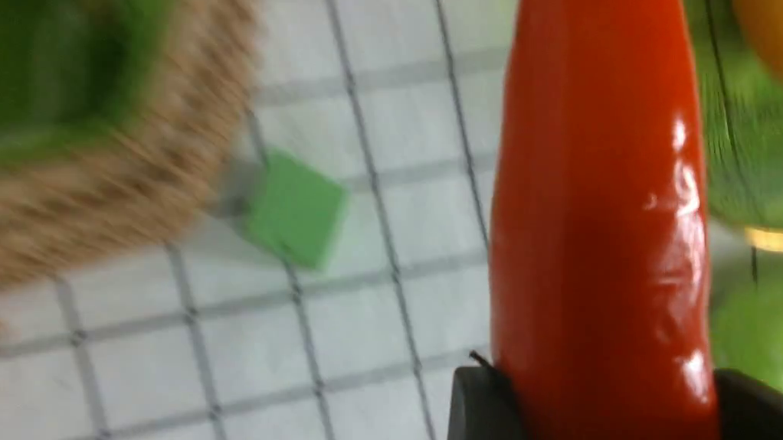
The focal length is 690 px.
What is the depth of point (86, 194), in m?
0.18
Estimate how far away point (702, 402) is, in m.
0.08
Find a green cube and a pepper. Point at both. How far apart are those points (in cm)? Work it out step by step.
Green cube: at (295, 210), depth ≈ 27.4 cm
Pepper: at (604, 230), depth ≈ 8.1 cm
Difference across the image ≈ 4.8 cm
Depth difference = 27.4 - 8.1 = 19.3 cm
Straight-line distance = sqrt(difference across the image^2 + depth difference^2) = sqrt(4.8^2 + 19.3^2) = 19.9 cm
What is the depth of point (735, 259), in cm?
34.6
